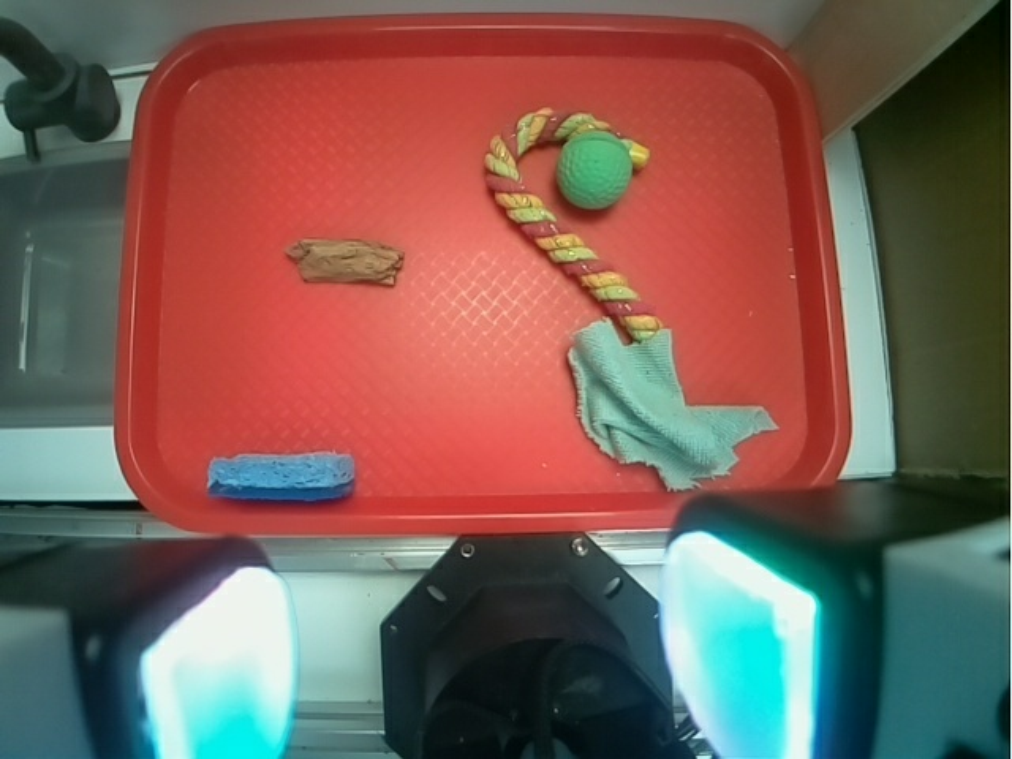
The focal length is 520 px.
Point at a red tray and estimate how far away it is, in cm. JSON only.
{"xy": [282, 133], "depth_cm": 30.3}
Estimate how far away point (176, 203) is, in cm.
29.8
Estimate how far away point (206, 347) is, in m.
0.293
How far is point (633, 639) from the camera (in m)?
0.264
